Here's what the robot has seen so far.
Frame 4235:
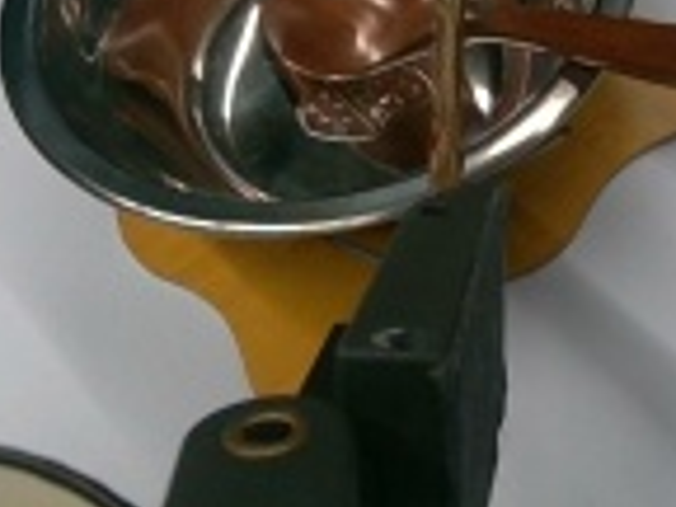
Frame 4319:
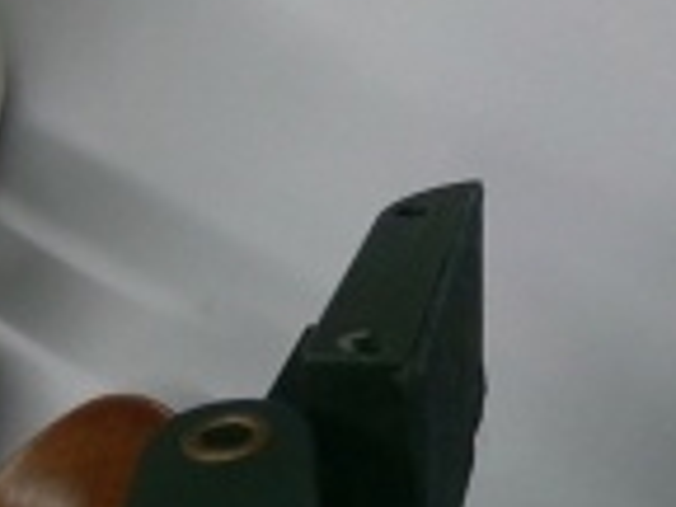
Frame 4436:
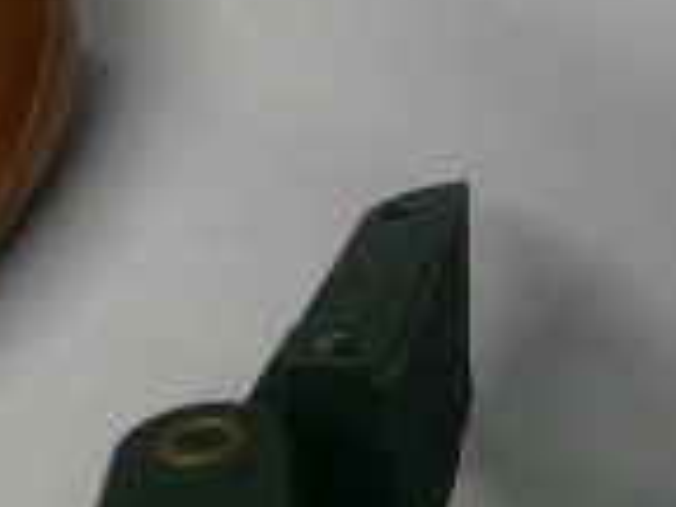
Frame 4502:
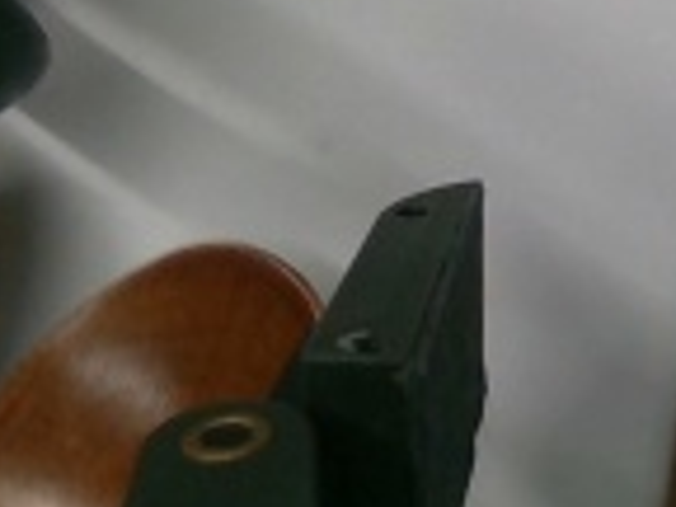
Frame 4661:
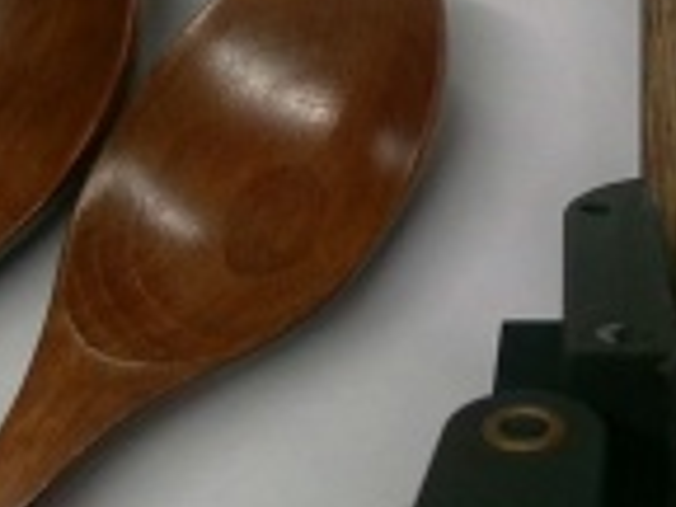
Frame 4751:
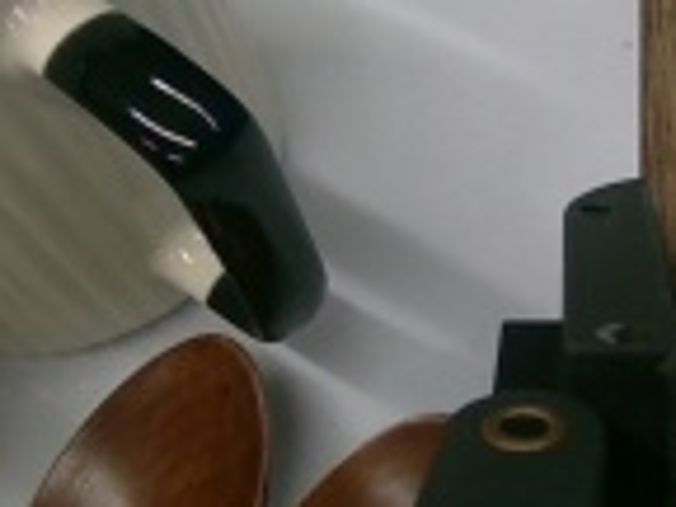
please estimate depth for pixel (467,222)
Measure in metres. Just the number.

0.212

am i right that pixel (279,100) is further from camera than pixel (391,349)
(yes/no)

yes

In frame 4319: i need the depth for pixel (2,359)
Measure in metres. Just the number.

0.192

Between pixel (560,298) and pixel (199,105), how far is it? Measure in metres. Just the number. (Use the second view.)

0.082

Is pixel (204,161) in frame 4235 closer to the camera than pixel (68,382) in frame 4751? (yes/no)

no

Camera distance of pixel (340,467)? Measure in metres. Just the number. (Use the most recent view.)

0.176

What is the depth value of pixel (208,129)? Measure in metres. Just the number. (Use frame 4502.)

0.144

